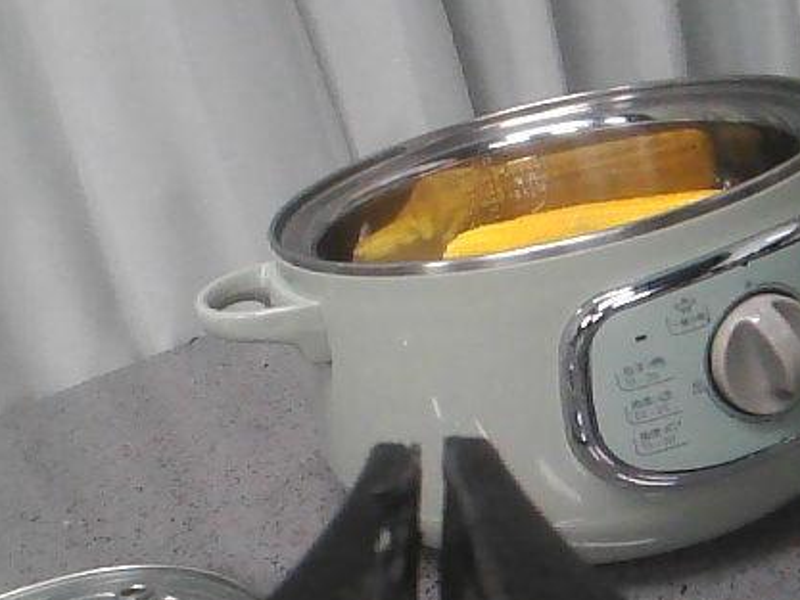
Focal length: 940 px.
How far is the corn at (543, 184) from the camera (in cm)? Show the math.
Actual span ~ 16.6 cm
Edges: (383, 226), (710, 141)
Span in pixels = sqrt((710 - 383)**2 + (226 - 141)**2) = 338 px
Distance from the camera = focal length * actual span / span in pixels = 940 * 16.6 / 338 = 46.2 cm
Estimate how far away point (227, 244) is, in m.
0.694
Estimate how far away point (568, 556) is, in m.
0.084
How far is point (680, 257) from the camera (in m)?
0.297
